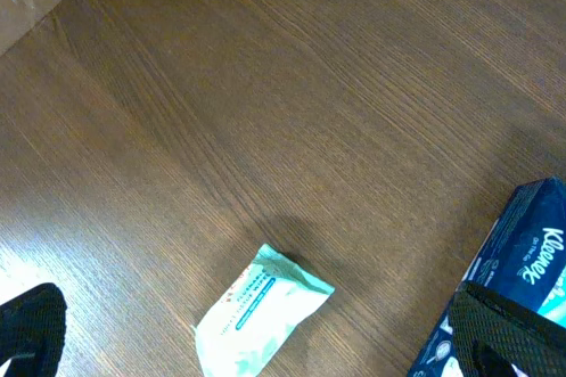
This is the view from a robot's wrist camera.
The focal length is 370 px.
**Question:** In this wrist-cam shot, is the long Kleenex tissue multipack located at x=552, y=261 on the left or the right side of the fingers?
**Answer:** Going by the photo, right.

**Question:** What is the lateral distance, with direction, from the gripper tips to the teal packet located at x=275, y=295?
**Answer:** About 0.3 cm right, I think.

**Question:** Is the gripper going to be short of the teal packet located at x=275, y=295 even after moving 10 cm in the direction it points? True or false?
**Answer:** True.

